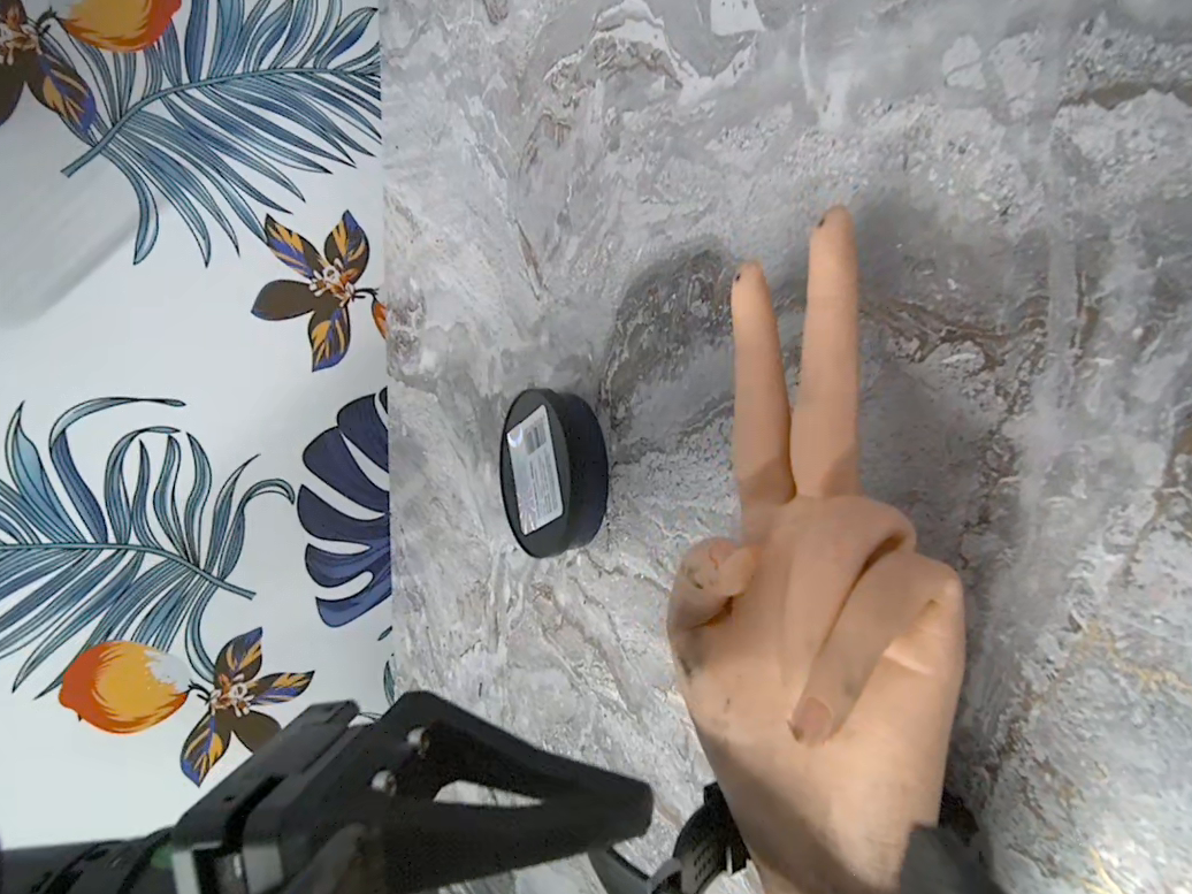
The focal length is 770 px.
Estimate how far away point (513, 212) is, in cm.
45.0
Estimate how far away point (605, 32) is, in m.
0.363
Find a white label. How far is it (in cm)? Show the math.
Position in the image: (530, 438)
Edge pixels: (525, 419), (543, 525)
Size in the image = √((543 - 525)² + (525 - 419)²) = 108 px
Physical size ≈ 5.2 cm
Depth = focal length · physical size / size in the image = 770 · 5.2 / 108 = 37.1 cm
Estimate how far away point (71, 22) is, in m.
0.579
